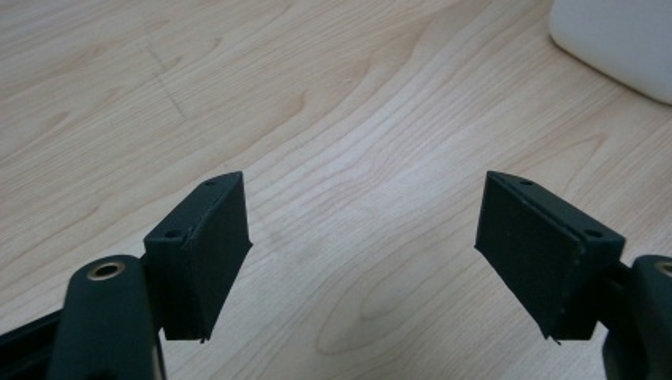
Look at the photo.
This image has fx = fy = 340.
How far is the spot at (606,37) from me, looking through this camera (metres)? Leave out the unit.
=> 0.186
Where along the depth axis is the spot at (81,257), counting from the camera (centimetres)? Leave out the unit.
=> 16.7
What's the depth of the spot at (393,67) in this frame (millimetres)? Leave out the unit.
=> 220
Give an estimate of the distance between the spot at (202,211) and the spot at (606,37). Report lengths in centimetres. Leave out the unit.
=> 22.6
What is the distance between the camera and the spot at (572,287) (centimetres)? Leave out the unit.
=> 7.1
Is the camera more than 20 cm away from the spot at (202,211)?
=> No.
